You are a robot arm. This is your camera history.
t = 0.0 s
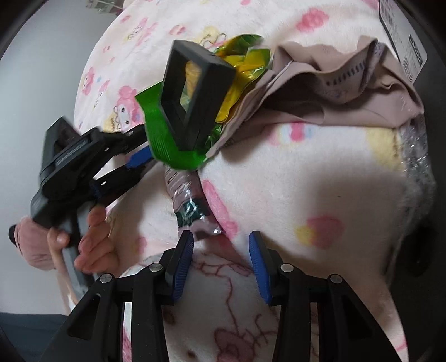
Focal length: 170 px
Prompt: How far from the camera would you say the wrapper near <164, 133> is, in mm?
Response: about 136 mm

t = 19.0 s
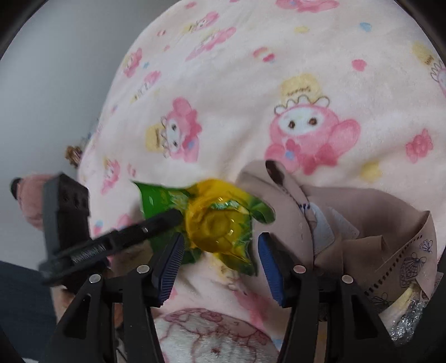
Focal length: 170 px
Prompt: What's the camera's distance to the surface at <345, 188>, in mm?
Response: about 97 mm

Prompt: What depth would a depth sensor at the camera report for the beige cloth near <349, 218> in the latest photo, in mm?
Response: about 90 mm

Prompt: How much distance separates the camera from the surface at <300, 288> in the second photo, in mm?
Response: about 62 mm

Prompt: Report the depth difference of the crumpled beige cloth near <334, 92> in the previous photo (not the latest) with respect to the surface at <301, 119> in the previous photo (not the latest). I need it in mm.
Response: about -22 mm

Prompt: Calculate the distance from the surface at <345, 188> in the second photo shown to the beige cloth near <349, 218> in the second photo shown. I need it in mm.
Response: about 21 mm

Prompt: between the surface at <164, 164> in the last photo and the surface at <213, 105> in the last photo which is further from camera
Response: the surface at <164, 164> in the last photo

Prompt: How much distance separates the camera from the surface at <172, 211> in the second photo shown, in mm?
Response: about 155 mm

